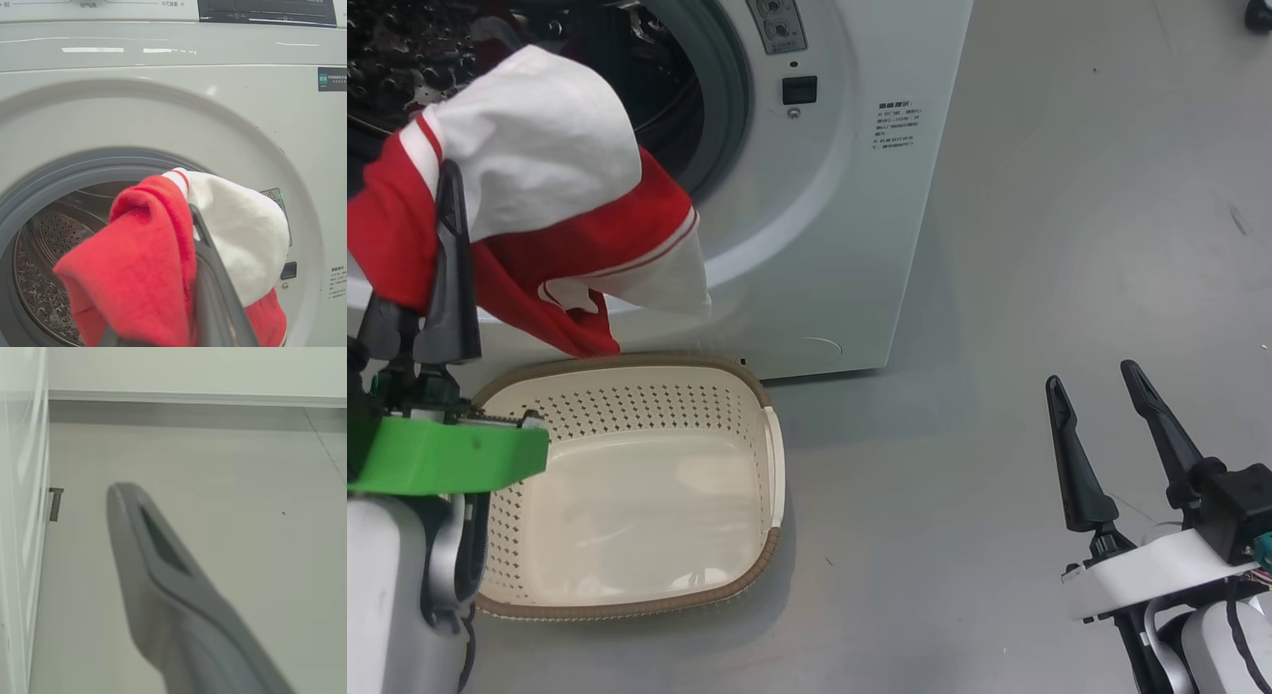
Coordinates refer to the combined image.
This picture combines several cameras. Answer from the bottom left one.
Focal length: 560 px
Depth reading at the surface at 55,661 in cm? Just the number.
59.4
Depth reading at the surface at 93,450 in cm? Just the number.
93.5
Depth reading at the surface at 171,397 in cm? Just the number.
94.4
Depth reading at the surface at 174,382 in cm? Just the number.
92.3
